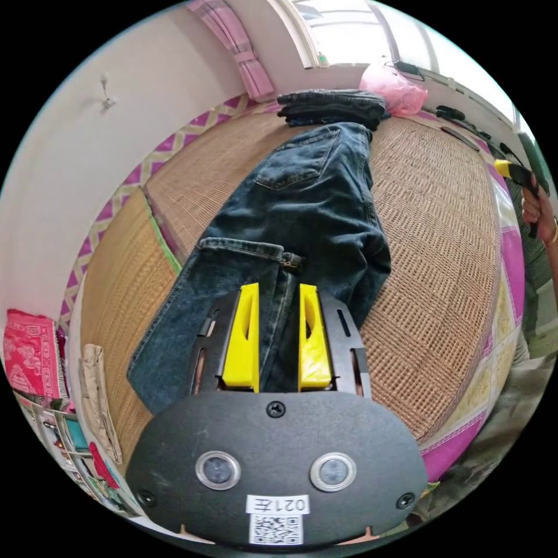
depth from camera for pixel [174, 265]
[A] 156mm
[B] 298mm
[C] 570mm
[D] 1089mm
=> B
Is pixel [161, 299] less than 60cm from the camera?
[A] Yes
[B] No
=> A
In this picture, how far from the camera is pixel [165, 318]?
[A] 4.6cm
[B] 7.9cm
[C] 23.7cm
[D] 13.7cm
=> C
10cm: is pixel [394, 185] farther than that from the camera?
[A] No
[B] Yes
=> B
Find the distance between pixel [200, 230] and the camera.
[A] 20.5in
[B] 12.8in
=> B
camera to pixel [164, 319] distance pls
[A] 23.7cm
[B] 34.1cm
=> A
